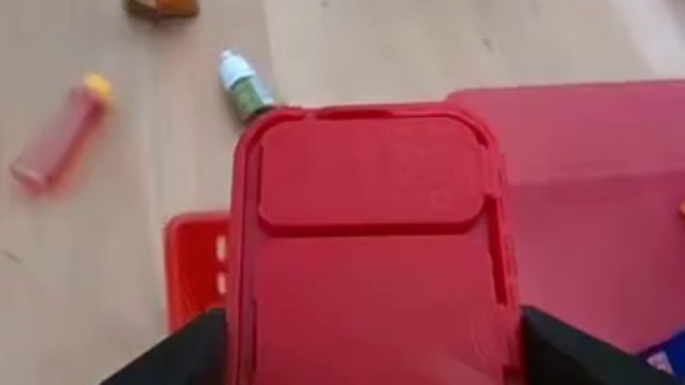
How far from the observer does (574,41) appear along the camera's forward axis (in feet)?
1.340

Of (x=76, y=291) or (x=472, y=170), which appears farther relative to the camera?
(x=76, y=291)

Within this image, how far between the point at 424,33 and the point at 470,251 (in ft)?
1.006

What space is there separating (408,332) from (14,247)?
0.234 m

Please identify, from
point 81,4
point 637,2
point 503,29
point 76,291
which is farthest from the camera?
point 637,2

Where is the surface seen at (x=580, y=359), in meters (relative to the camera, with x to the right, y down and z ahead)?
(0.031, 0.022, 0.083)

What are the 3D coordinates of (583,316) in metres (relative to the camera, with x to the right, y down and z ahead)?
(0.115, 0.060, 0.301)

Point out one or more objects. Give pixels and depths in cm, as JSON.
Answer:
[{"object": "red-lidded jar", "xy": [374, 285], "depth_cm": 9.8}]

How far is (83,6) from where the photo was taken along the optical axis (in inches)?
13.82

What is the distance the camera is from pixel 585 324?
30.0cm

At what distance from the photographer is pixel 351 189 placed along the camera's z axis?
105 millimetres

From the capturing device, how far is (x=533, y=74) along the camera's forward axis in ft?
1.266

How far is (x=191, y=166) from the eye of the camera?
307 millimetres

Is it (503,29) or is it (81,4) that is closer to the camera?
(81,4)

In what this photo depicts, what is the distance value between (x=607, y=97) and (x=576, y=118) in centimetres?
1.6

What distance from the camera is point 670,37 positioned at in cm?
42.8

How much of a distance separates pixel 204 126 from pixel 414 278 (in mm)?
243

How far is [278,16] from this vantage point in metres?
0.374
